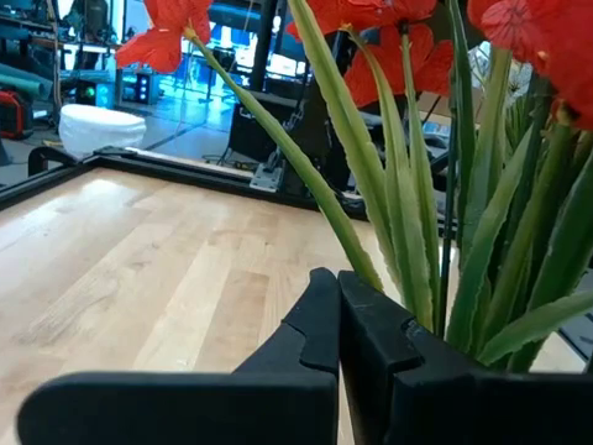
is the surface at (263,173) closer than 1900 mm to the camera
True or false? true
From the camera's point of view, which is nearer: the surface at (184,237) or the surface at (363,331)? the surface at (363,331)
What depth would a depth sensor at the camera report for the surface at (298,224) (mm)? 726 mm
